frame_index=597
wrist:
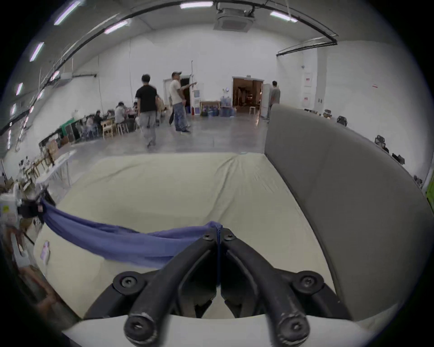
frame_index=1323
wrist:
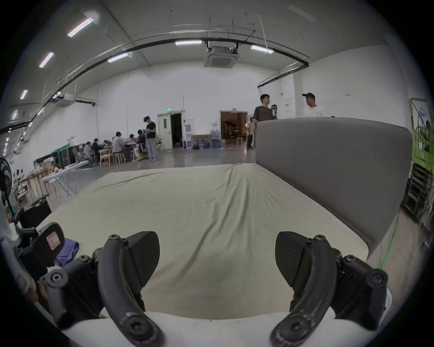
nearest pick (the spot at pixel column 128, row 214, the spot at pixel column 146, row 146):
The spot at pixel column 128, row 214
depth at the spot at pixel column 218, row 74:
5.90 m
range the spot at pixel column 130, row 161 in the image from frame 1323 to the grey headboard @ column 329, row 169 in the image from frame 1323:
5.56 m
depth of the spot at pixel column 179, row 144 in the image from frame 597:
2.81 m
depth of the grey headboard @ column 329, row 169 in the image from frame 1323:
0.51 m
